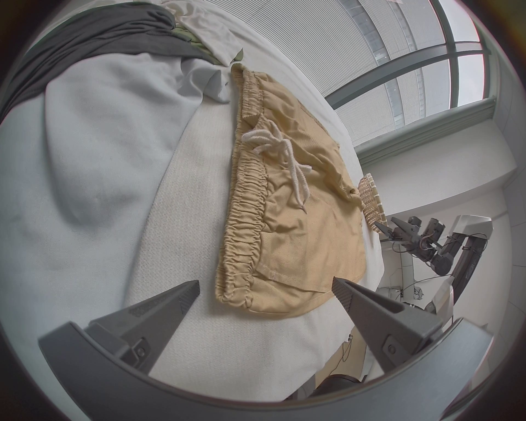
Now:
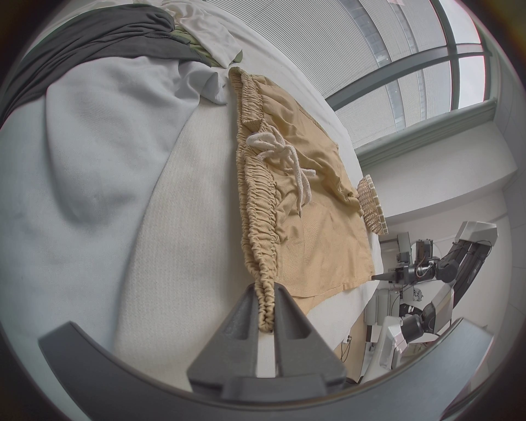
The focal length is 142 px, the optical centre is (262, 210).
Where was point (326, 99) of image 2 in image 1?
[326, 97]
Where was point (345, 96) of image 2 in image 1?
[344, 95]
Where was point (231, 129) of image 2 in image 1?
[233, 127]
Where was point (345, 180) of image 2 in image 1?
[346, 178]
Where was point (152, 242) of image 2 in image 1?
[157, 245]
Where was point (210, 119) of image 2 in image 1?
[213, 118]
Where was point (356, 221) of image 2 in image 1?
[357, 217]
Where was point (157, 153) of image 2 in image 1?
[160, 151]
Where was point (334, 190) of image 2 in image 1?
[336, 187]
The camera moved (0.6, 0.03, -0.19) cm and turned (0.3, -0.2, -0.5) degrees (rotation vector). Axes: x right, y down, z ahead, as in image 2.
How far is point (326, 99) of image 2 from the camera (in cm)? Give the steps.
In image 1: (326, 97)
Lens distortion: too large to triangulate
Estimated depth ≈ 109.0 cm
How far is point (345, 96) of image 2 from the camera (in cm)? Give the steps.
In image 1: (344, 95)
Lens distortion: too large to triangulate
Estimated depth ≈ 97.4 cm
